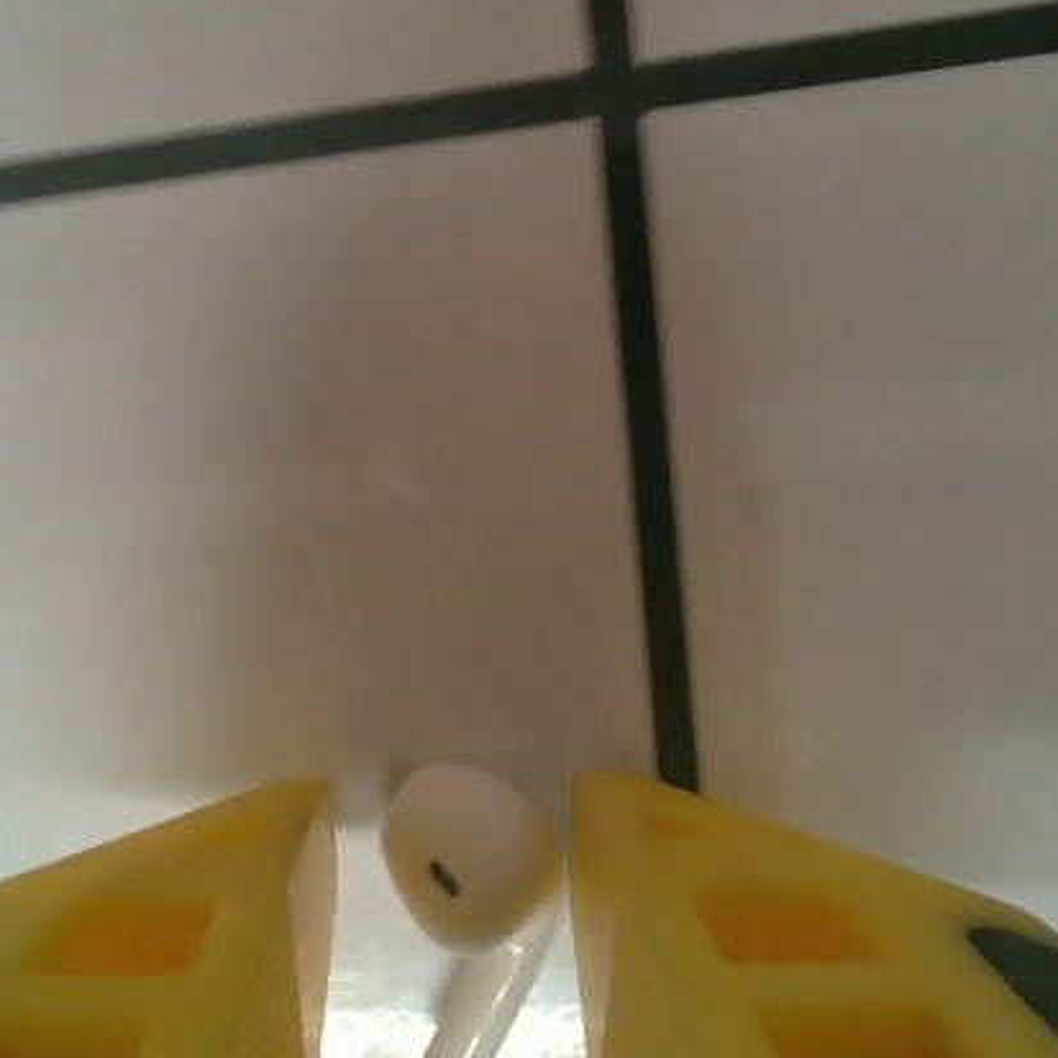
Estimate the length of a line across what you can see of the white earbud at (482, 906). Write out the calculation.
Physical span ≈ 1.3 cm
Opposite edges: (418, 920), (556, 891)
Span in pixels = sqrt((556 - 418)^2 + (920 - 891)^2) = 141 px
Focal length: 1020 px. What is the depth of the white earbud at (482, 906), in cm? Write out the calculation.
Distance = focal length * physical span / span in pixels = 1020 * 1.3 / 141 = 9.4 cm
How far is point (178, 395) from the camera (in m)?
0.095
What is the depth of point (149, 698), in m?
0.100
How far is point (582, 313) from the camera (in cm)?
8.9
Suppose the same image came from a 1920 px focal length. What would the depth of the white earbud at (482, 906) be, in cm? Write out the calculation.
Distance = focal length * physical span / span in pixels = 1920 * 1.3 / 141 = 17.7 cm
